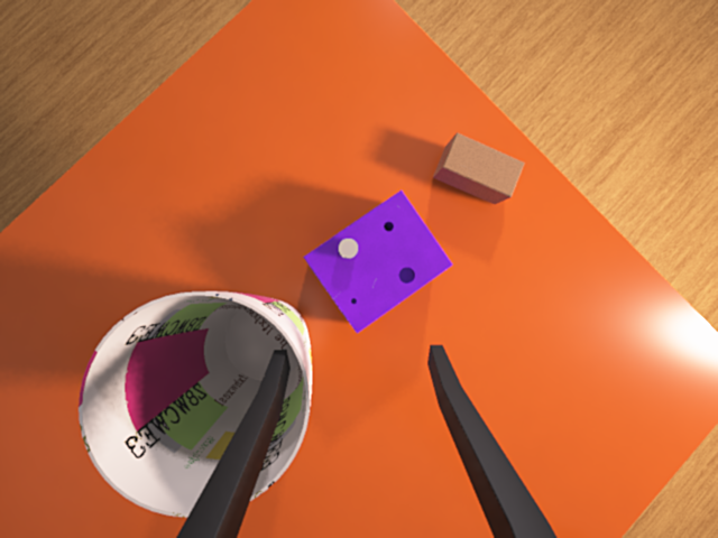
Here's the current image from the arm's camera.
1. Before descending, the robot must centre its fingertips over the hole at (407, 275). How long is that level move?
5.4cm
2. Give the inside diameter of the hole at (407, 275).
1.2cm
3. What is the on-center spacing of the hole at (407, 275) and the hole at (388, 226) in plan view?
3.7cm
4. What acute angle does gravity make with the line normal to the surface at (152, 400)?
85 deg
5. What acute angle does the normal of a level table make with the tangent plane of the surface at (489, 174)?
90 deg
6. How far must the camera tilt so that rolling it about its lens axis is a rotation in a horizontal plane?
4 deg
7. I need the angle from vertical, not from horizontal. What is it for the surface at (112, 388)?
3 deg
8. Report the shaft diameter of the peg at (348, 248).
1.3cm
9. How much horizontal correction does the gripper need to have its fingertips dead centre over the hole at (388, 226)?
7.7cm
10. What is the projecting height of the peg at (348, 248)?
1.0cm
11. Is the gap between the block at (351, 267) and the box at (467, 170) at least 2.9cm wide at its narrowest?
yes
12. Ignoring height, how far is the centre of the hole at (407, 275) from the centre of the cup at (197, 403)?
12.1cm
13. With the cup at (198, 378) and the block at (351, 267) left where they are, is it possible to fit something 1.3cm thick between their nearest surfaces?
yes
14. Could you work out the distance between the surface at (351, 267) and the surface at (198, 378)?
12.8cm
